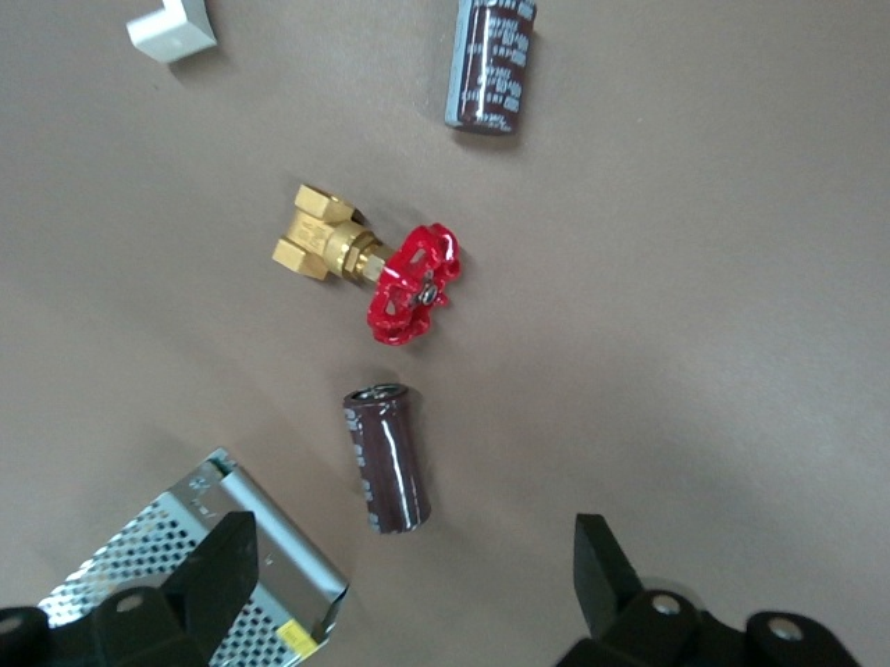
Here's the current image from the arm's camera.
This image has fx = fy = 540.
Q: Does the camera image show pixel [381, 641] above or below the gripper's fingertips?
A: below
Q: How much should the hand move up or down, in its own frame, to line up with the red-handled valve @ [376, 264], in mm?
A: up by 87
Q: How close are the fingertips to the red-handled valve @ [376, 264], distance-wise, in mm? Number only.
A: 107
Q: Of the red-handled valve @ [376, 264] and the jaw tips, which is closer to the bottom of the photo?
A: the jaw tips
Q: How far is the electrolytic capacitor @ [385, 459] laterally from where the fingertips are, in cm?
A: left by 1.7
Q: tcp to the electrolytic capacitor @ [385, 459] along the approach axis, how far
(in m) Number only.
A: 0.068
